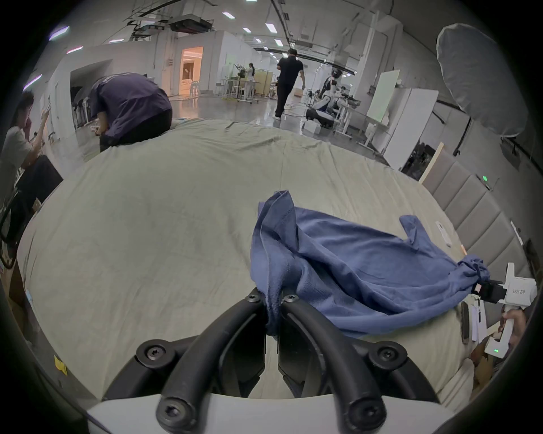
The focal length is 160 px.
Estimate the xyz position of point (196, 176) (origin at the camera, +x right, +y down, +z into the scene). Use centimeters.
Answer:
(-19.9, -11.0, 38.7)

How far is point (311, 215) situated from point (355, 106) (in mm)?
4171

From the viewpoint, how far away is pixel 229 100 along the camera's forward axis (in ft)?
13.584

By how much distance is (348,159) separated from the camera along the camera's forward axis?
709 mm

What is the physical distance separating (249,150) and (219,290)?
478 millimetres

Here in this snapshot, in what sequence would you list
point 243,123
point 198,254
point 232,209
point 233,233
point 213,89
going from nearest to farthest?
point 198,254, point 233,233, point 232,209, point 243,123, point 213,89

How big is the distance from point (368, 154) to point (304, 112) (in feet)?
8.328

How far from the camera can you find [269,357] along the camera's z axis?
161 mm

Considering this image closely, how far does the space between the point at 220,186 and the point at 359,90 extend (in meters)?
5.676

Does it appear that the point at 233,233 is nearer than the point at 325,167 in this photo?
Yes

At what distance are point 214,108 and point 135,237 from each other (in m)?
4.236

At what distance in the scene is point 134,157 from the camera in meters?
0.416

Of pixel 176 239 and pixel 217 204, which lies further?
pixel 217 204

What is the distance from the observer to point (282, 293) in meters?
0.095

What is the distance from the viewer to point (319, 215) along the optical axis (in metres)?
0.329

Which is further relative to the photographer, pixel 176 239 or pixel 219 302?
pixel 176 239

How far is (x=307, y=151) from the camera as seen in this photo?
0.639 metres

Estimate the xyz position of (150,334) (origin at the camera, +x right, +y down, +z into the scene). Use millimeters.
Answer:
(-166, 160, 139)

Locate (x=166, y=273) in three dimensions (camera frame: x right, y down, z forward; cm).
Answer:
(-16.4, 8.8, 20.8)

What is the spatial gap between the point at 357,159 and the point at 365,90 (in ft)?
16.797

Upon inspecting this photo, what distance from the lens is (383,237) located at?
0.318 meters

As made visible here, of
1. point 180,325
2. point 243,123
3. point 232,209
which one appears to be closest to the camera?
point 180,325

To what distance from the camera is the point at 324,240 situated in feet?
0.939
